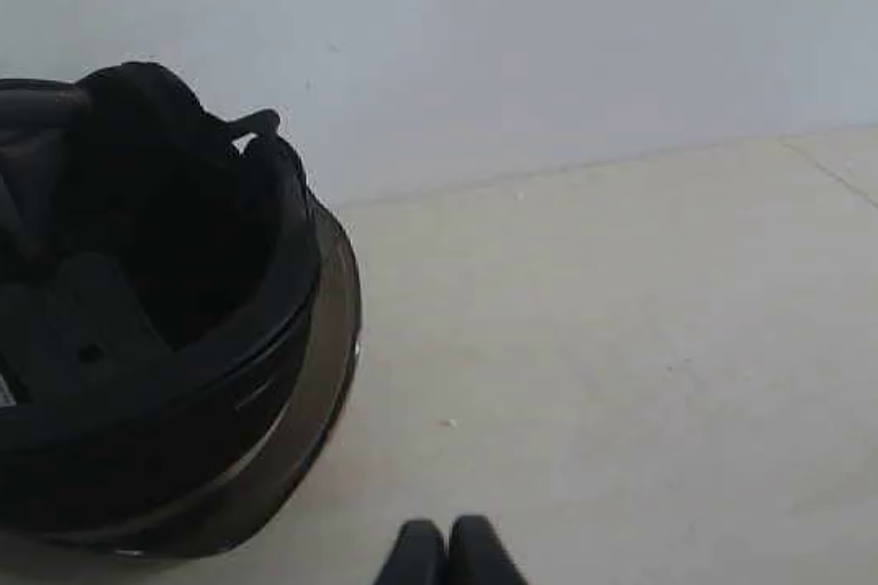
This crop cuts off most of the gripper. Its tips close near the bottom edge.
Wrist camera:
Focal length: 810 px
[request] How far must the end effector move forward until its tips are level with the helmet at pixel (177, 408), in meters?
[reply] 0.122
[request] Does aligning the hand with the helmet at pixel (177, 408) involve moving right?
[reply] No.
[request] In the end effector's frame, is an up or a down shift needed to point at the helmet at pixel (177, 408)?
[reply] down
